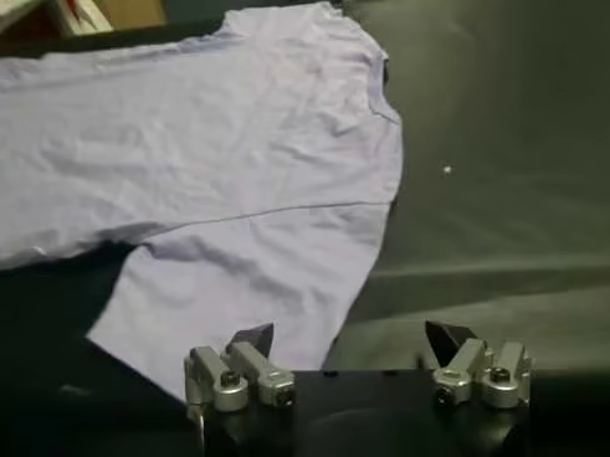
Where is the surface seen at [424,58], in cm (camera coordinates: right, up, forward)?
(15.4, 21.8, 51.9)

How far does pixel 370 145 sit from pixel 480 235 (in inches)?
5.26

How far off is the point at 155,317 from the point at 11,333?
96 mm

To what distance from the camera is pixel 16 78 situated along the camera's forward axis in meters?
0.516

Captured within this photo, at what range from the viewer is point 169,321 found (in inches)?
10.50

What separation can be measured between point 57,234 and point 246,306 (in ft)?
0.554

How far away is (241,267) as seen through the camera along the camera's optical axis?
0.290 meters

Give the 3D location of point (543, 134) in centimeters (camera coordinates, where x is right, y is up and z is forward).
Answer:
(24.0, 9.4, 39.6)

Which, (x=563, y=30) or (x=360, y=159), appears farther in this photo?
(x=563, y=30)

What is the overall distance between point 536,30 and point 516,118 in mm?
252

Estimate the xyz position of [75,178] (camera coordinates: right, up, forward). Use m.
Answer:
(-0.203, 0.044, 0.375)

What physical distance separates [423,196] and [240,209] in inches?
6.00

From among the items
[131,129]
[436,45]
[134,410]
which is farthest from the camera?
[436,45]

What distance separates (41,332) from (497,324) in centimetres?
29.6

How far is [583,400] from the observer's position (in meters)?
0.217

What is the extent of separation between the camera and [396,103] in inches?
17.63

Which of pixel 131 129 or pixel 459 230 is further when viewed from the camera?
pixel 131 129

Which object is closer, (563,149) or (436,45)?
(563,149)

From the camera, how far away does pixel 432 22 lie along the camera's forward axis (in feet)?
1.953

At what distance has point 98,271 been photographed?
0.308m

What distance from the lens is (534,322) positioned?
0.252m

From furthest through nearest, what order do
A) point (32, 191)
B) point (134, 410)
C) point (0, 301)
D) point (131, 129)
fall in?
point (131, 129) > point (32, 191) > point (0, 301) > point (134, 410)

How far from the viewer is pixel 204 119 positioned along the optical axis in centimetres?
42.7
